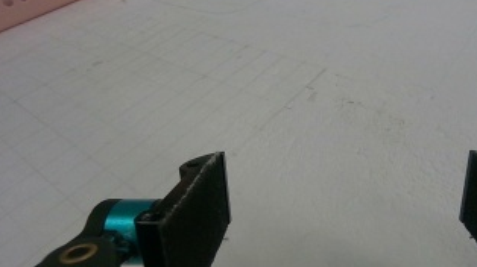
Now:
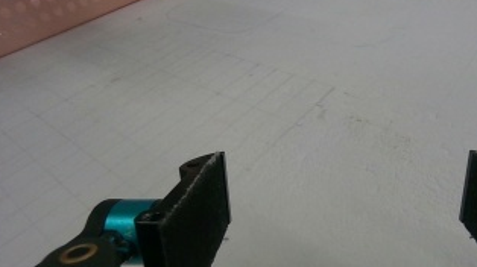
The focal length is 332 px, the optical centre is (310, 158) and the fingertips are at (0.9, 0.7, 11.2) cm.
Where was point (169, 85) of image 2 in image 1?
[153, 68]
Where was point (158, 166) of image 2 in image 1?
[141, 152]
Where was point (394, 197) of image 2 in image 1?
[387, 182]
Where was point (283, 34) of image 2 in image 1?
[273, 14]
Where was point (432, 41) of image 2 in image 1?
[427, 21]
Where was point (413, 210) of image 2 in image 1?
[407, 194]
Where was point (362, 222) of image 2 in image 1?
[353, 207]
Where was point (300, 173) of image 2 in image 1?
[288, 158]
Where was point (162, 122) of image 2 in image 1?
[146, 107]
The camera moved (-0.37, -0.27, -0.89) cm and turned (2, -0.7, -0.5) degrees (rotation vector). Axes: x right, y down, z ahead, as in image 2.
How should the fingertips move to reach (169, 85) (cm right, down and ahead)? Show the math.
In image 1: (153, 68)
Lens distortion: small
Without the rotation = (153, 68) rotated by (-2, 0.7, 0.5) degrees = (160, 79)
Parallax in x = 160 - 169 = -9 px, too small to triangulate
Depth by eye ≈ 27.6 cm
Right of the camera ≈ -11.9 cm
Down from the camera ≈ -6.1 cm
Offset = (right, down, depth) - fingertips = (-11.9, -6.1, 27.6) - (0.9, 0.7, 11.2) = (-12.8, -6.8, 16.4) cm
Is that point where the fingertips would close? no
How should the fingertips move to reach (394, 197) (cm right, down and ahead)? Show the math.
In image 1: (387, 182)
Lens distortion: small
Without the rotation = (387, 182) rotated by (-2, 0.7, 0.5) degrees = (391, 194)
Parallax in x = 391 - 394 = -3 px, too small to triangulate
Depth by eye ≈ 17.1 cm
Right of the camera = (x - centre x) · depth / focal length = (394 - 310) · 17.1 / 332 = 4.3 cm
Down from the camera = (y - centre y) · depth / focal length = (197 - 158) · 17.1 / 332 = 2.0 cm
Offset = (right, down, depth) - fingertips = (4.3, 2.0, 17.1) - (0.9, 0.7, 11.2) = (3.4, 1.3, 5.9) cm
Is that point where the fingertips would close? no
